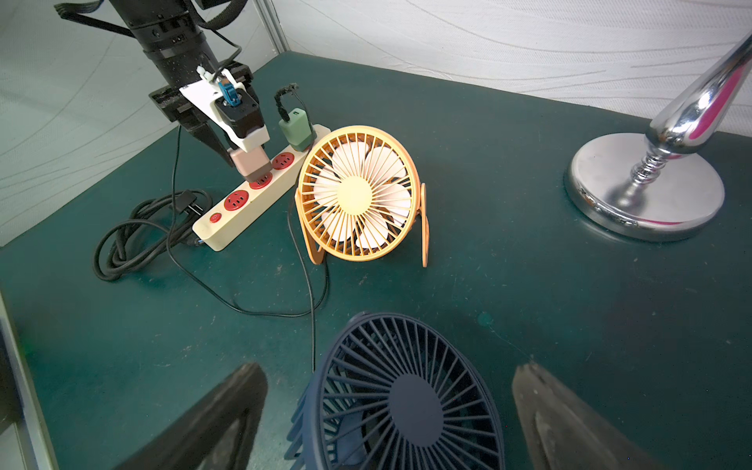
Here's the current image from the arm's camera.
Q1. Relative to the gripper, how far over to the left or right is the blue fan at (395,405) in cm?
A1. Right: 0.7 cm.

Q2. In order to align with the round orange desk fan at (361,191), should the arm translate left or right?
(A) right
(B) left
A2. B

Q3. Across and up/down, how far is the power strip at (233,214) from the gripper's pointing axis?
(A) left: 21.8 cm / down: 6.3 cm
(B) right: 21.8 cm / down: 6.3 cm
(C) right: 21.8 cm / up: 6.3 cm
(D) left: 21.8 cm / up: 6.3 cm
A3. A

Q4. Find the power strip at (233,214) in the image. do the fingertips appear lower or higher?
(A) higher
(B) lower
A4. B

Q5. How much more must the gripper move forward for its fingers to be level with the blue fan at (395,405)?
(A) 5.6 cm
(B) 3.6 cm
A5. B

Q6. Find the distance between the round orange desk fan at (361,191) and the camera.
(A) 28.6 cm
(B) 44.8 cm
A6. A

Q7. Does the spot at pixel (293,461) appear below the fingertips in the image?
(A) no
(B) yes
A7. B

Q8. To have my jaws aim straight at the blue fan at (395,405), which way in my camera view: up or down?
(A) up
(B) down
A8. B

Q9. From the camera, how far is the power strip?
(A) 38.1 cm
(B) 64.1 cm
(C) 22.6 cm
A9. A

